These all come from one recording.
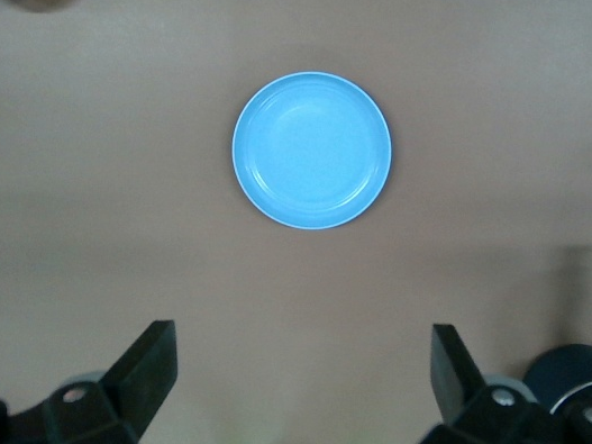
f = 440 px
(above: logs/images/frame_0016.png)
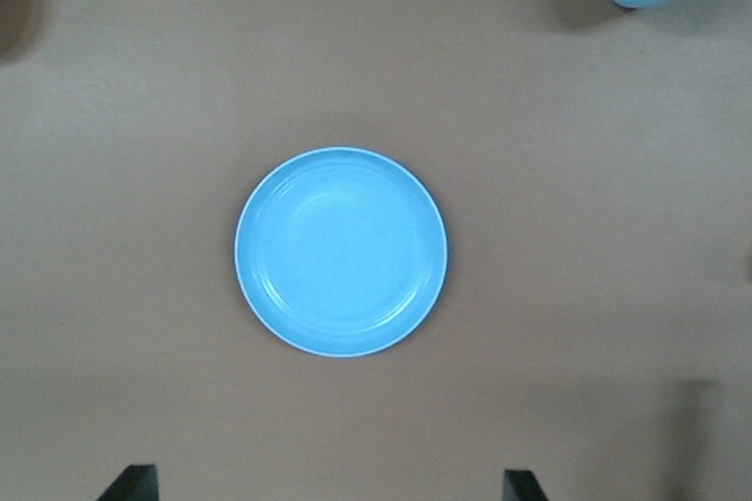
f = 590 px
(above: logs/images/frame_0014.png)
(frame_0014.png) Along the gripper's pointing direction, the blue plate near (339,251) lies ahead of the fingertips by 41.0 centimetres.
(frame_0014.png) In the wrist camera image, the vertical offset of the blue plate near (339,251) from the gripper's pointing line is 3.0 centimetres up.
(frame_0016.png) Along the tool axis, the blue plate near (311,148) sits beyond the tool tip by 40.7 centimetres.
